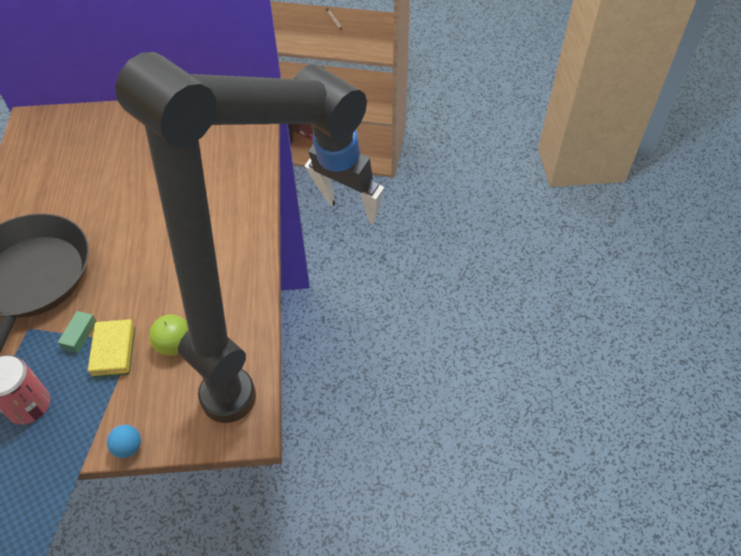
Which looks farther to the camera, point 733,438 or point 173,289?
point 733,438

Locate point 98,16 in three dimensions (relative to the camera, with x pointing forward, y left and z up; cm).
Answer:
(150.8, 56.9, 54.8)

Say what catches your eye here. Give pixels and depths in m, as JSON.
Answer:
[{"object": "ball", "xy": [124, 441], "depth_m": 1.133}, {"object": "can", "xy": [21, 392], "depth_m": 1.138}]

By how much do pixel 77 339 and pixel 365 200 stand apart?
1.925 ft

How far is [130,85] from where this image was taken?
730 mm

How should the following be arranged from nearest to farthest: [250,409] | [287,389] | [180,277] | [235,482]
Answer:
[180,277], [250,409], [235,482], [287,389]

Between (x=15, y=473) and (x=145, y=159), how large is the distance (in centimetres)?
71.0

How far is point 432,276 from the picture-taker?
2.378m

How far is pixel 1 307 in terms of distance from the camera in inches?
52.77

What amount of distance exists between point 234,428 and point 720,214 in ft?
6.626

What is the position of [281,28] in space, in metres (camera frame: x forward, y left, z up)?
(2.353, 0.292, 0.815)

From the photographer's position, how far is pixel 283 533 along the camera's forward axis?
189.2 centimetres

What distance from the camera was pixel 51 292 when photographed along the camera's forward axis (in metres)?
1.359

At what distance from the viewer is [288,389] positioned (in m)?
2.140

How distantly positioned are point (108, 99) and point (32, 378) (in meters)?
0.781

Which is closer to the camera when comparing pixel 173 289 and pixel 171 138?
pixel 171 138

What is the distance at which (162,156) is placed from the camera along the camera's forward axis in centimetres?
77.8

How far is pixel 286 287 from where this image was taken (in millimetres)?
2341
